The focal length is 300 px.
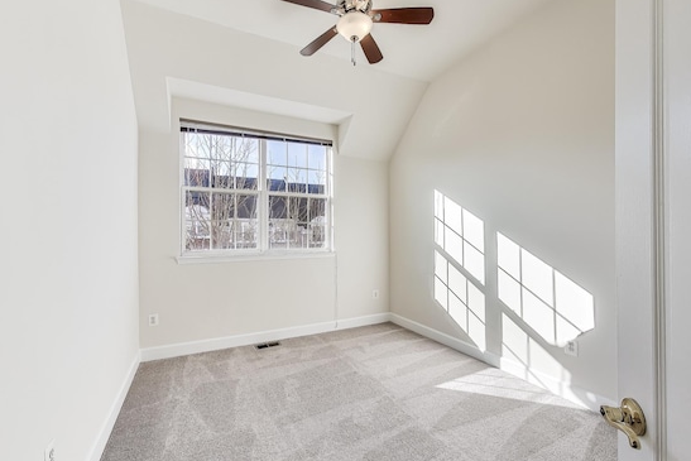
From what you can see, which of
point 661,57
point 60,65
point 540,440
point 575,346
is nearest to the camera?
point 661,57

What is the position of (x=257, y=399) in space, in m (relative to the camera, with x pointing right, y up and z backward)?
(-0.69, -1.30, -2.29)

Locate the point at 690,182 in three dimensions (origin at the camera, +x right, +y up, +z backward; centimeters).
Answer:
(55, 8, -52)

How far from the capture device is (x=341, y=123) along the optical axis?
12.9ft

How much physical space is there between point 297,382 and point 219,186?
226 centimetres

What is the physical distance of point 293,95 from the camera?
3.21 metres

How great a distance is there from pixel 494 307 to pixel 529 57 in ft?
7.19

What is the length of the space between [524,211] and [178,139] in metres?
3.41

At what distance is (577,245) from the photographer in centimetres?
235

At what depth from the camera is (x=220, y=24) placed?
2.50 meters

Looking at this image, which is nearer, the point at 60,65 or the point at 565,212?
the point at 60,65

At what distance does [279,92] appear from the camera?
3.15m

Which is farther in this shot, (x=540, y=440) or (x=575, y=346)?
(x=575, y=346)

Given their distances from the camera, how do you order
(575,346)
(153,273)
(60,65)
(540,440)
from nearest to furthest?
(60,65), (540,440), (575,346), (153,273)

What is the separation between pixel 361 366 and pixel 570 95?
9.25 feet

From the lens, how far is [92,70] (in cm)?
161

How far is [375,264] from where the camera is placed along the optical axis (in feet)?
14.1

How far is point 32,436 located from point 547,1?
3907mm

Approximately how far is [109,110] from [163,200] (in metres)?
1.30

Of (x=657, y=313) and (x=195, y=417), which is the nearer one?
(x=657, y=313)

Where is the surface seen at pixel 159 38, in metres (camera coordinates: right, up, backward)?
(-1.54, 1.58, -2.44)

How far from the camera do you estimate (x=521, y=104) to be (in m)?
2.70

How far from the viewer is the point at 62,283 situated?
1.23 meters
